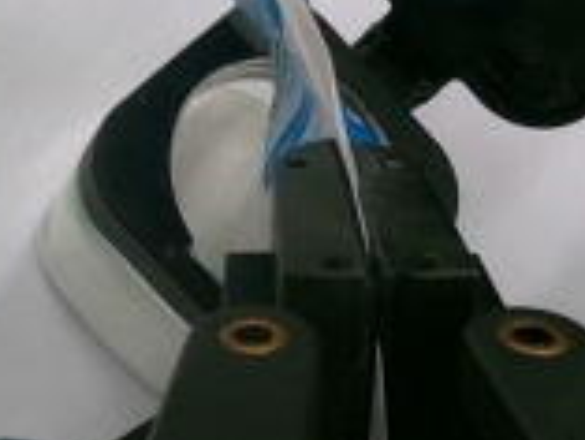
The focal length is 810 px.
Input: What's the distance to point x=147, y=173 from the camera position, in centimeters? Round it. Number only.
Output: 16
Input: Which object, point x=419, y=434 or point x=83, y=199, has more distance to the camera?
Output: point x=83, y=199
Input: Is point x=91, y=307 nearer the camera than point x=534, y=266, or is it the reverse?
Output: point x=91, y=307
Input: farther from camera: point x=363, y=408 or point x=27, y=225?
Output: point x=27, y=225
